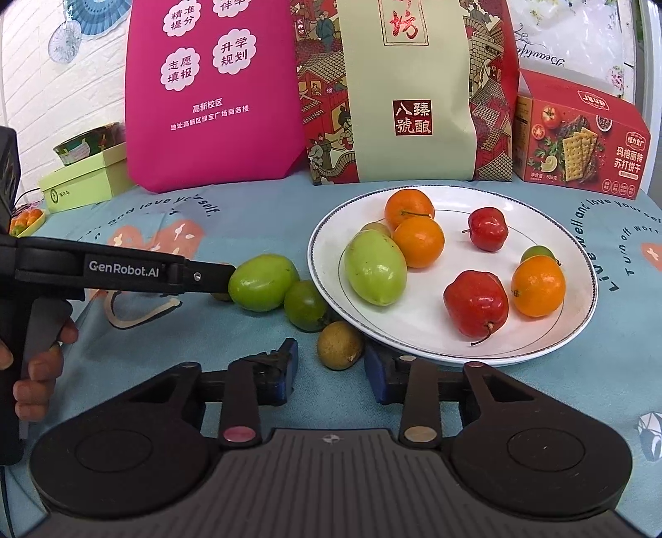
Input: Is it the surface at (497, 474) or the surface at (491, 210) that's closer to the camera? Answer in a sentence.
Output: The surface at (497, 474) is in front.
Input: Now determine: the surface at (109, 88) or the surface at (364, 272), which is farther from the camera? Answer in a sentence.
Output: The surface at (109, 88) is further away.
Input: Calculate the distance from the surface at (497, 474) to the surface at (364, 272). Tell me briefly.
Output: Best guess: 13.9 cm.
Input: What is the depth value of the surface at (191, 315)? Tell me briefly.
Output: Estimated at 19.4 cm.
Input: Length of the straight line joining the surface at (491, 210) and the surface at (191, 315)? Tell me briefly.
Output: approx 23.1 cm
